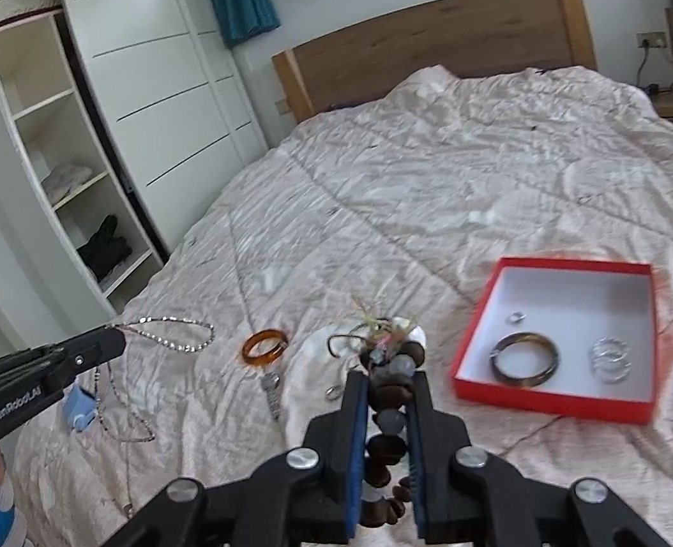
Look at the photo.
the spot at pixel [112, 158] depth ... 4.4 feet.
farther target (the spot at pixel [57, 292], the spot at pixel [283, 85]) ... The spot at pixel [283, 85].
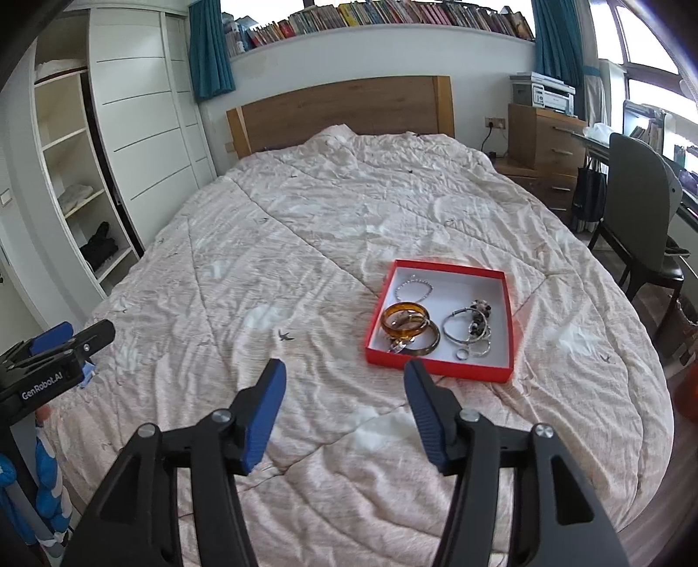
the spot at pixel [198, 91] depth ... 4.3 feet.
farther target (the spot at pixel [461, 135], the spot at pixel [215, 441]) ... The spot at pixel [461, 135].
